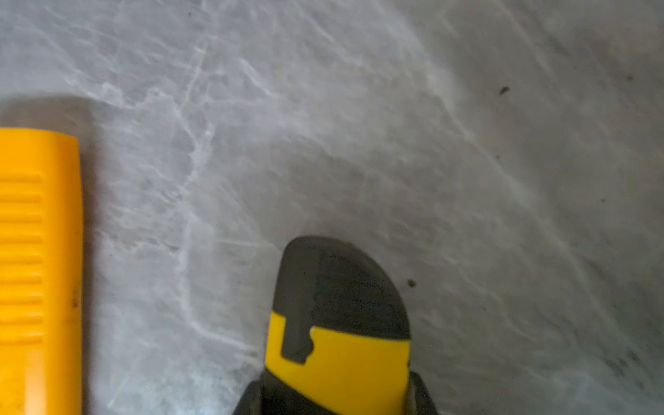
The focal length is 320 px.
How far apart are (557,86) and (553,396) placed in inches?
3.54

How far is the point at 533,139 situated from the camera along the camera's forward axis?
0.341ft

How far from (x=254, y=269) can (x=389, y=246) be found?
0.139ft

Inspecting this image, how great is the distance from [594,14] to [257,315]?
0.450 ft

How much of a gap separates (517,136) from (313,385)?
91 mm

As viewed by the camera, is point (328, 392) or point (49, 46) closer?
point (328, 392)

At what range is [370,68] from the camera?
0.102m

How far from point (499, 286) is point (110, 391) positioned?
0.125 meters

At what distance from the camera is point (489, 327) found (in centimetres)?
10.1

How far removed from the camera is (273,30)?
101 mm

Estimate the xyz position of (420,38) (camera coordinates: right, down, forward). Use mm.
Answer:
(27, -49, 103)

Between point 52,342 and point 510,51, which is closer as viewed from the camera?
point 52,342

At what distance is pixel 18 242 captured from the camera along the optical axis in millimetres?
80

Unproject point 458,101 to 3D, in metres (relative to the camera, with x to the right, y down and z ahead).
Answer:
(0.039, -0.031, 0.103)

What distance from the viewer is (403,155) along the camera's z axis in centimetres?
10.2

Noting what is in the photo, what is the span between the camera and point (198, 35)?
99 millimetres

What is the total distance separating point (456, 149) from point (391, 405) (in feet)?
0.232

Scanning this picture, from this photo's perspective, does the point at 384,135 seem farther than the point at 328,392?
Yes

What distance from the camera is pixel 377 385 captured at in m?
0.075

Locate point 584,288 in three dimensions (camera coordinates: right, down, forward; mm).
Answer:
(78, 24, 103)

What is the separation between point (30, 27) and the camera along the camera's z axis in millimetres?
97
